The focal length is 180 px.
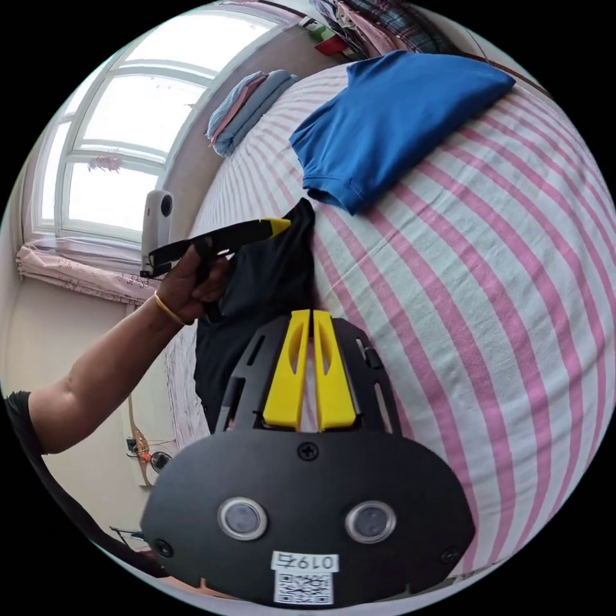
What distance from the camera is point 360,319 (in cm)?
16.5

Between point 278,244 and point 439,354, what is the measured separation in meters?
0.259

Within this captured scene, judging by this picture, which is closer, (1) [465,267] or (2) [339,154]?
(1) [465,267]

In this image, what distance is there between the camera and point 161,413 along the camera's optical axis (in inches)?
47.53

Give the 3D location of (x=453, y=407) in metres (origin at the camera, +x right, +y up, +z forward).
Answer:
(0.108, -0.070, 0.096)

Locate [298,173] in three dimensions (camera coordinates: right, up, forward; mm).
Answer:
(-19, 255, 273)

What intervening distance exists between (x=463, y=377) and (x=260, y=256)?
0.330 metres

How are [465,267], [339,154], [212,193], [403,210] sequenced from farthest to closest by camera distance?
[212,193] > [339,154] > [403,210] > [465,267]

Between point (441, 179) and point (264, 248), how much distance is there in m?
0.282

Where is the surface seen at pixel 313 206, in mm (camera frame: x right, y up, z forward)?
(8, 153, 234)

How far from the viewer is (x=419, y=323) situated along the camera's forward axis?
0.125 meters

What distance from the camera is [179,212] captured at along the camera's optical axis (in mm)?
1222

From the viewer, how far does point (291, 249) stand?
24.3 cm

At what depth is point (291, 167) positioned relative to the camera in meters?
0.291

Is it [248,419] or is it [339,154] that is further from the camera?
[339,154]

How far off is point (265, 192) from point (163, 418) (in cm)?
199.4

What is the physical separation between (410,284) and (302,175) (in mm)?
269

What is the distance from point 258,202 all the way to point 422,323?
0.424 m

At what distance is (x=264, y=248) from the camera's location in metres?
0.308

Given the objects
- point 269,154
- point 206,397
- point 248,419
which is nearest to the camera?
point 248,419

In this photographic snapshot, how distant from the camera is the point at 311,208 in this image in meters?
0.231

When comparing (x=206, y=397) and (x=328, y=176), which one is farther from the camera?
(x=206, y=397)

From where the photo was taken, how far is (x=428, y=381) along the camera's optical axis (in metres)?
0.115
